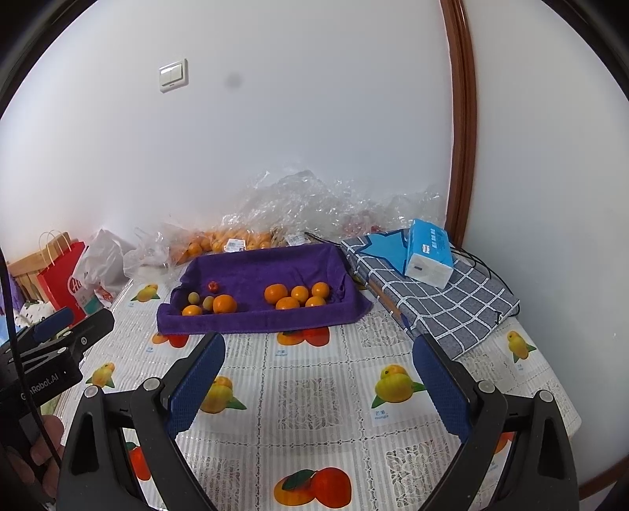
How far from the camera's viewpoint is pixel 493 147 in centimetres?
45.5

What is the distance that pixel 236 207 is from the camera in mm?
633

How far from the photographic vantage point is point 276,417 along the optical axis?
254mm

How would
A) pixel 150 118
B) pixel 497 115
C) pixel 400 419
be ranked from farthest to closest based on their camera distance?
1. pixel 150 118
2. pixel 497 115
3. pixel 400 419

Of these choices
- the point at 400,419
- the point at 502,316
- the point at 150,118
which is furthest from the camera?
the point at 150,118

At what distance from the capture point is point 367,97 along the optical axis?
50.9cm

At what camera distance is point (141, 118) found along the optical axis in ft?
1.500

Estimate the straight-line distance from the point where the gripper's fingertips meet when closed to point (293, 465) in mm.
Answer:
198

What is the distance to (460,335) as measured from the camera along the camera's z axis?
1.028 feet

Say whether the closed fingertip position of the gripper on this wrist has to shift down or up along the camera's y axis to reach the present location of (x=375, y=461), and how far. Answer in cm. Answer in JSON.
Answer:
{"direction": "down", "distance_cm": 17.8}

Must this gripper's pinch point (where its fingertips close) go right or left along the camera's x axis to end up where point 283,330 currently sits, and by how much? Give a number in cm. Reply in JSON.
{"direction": "left", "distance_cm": 5.8}

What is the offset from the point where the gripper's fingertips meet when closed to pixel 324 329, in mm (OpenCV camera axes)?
(8, 64, 253)

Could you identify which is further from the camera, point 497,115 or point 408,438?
point 497,115

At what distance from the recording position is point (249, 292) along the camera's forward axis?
1.517 ft

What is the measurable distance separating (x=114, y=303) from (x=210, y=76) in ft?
2.066

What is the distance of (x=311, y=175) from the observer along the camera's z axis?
2.002 feet

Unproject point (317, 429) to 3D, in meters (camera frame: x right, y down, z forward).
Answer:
(-0.001, 0.191, 0.239)

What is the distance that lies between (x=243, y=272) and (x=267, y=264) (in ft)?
0.189

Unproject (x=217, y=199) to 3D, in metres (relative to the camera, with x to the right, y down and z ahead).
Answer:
(-0.287, -0.194, 0.624)

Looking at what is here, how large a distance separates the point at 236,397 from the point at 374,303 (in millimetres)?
280

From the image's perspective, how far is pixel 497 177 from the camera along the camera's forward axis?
478 mm

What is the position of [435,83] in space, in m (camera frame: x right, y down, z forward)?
(0.329, -0.521, 0.476)

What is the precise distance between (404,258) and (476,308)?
18.8cm

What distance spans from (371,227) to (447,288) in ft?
0.836

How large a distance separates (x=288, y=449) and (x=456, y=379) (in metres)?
0.237

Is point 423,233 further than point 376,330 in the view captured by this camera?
Yes

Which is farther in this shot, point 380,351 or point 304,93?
point 304,93
